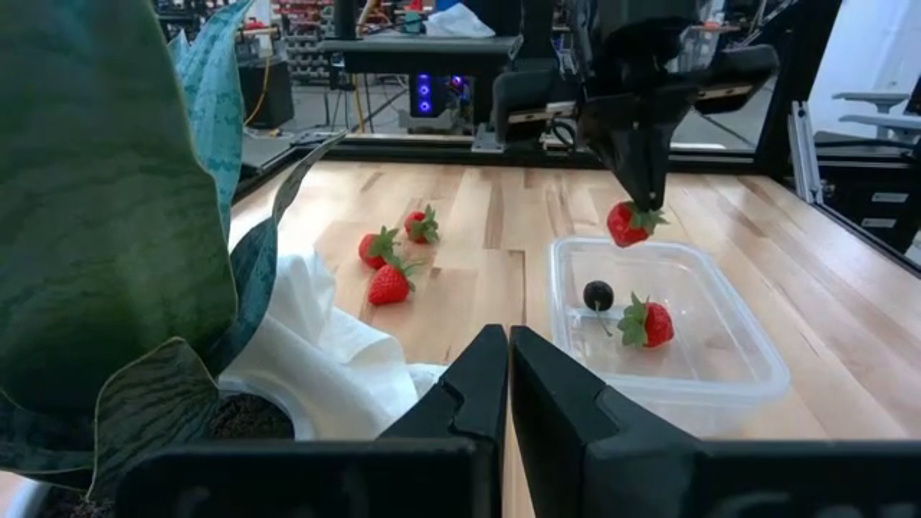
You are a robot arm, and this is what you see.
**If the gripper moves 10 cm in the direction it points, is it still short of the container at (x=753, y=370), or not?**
Yes

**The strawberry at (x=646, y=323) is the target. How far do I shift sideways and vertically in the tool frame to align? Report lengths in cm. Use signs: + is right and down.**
12.6, 10.6

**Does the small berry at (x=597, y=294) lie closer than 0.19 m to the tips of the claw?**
No

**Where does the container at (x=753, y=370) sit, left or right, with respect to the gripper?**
right

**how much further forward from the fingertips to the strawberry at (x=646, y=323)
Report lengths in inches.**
8.6

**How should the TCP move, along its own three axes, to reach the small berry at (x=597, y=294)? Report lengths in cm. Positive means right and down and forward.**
10.0, 10.2, 26.2

